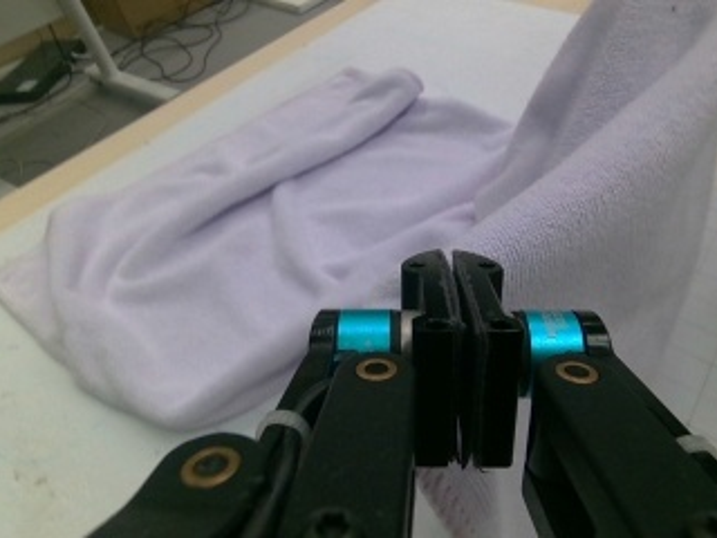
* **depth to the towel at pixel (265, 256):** 33.3 cm
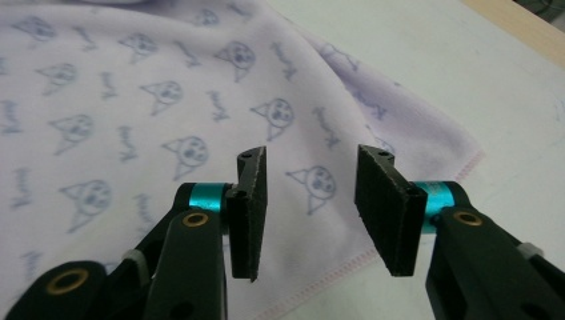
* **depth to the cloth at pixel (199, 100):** 20.2 cm
